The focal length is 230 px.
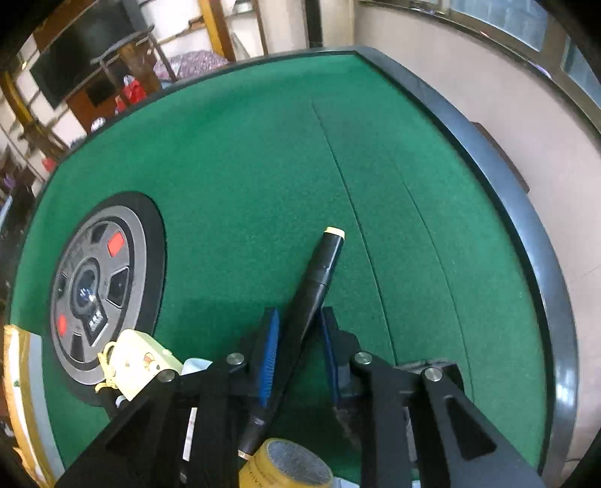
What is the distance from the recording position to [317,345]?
0.118 meters

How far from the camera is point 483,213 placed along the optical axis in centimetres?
14.0

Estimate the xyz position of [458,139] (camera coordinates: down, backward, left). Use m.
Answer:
(-0.112, -0.167, -0.157)

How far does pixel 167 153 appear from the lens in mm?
213

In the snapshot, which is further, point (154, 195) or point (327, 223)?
point (154, 195)

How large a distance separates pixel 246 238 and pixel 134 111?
45.1cm

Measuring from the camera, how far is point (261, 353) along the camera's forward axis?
0.271 ft

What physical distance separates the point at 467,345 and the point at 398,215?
0.322 feet

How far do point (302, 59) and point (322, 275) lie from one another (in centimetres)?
39.3

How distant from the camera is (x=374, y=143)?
0.592 ft

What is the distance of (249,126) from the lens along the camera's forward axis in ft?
0.690

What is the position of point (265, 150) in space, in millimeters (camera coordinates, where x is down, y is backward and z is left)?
(-91, -189, 31)

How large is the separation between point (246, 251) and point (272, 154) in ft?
0.305

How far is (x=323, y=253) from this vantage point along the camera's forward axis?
13.0 centimetres

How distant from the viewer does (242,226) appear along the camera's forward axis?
15.7 centimetres

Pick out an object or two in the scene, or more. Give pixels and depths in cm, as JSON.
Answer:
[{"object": "cream box", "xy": [141, 362], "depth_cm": 10.1}]

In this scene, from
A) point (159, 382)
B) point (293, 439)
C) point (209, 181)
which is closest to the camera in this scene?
point (159, 382)

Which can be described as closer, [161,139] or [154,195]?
[154,195]
